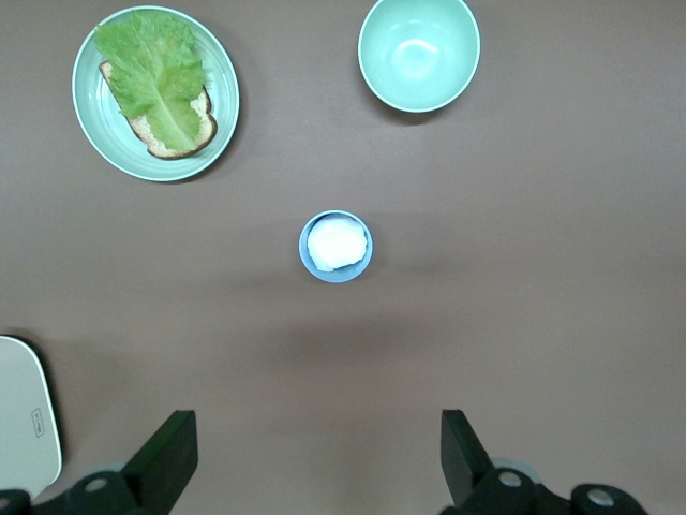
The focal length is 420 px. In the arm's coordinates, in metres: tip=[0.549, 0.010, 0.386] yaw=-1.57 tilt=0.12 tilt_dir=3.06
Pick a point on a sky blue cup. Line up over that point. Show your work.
Sky blue cup: pixel (344, 274)
Spot straight below the gripper: (340, 255)
Offset right in the picture ≈ 0.005 m
Offset up in the picture ≈ -0.023 m
Picture right, in the arm's axes = (cos(yaw), sin(yaw)) = (cos(-1.57), sin(-1.57)) = (0.001, -1.000)
Picture up, in the arm's axes = (-sin(yaw), cos(yaw)) = (1.000, 0.001)
Move = offset right × picture right + offset up × picture up = 0.005 × (0.001, -1.000) + (-0.023) × (1.000, 0.001) = (-0.023, -0.005) m
New position = tip + move = (0.549, 0.010) + (-0.023, -0.005) = (0.526, 0.005) m
Distance to move = √((-0.023)² + (-0.005)²) = 0.024 m
Lined up to begin with (within 0.02 m)? 0.024 ≥ 0.02, so no
